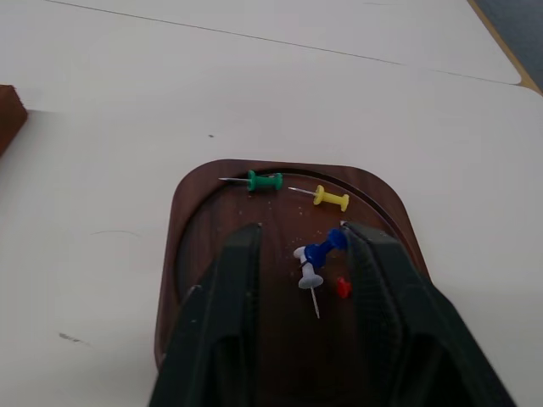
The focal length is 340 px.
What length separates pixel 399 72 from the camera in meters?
0.239

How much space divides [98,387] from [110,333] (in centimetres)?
1.5

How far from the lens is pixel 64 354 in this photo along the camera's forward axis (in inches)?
3.88

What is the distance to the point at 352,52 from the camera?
243 millimetres

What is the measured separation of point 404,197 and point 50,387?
15.9cm

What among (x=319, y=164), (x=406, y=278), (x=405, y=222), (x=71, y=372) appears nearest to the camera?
(x=406, y=278)

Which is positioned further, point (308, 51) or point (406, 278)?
point (308, 51)

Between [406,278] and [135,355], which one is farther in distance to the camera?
[135,355]

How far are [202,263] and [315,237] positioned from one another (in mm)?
47

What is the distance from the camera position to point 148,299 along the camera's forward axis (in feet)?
0.371

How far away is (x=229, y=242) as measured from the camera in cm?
8.1

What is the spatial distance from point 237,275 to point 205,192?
7.7 cm

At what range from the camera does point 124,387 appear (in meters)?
0.096

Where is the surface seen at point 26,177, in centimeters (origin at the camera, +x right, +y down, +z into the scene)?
(-9.5, -1.1, 13.0)

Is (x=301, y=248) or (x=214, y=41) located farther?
(x=214, y=41)

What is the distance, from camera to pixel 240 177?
0.148 metres

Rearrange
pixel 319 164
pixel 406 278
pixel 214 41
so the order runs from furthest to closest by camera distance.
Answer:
pixel 214 41 > pixel 319 164 > pixel 406 278

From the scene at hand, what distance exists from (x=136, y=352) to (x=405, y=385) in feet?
0.258

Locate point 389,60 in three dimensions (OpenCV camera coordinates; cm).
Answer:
(9.1, -10.8, 24.7)

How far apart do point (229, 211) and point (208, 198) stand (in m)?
0.011

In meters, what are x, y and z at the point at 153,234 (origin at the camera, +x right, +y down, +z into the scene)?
(-0.044, 0.012, 0.128)

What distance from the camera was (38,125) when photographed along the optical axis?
0.482ft

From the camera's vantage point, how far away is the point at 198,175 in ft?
0.471
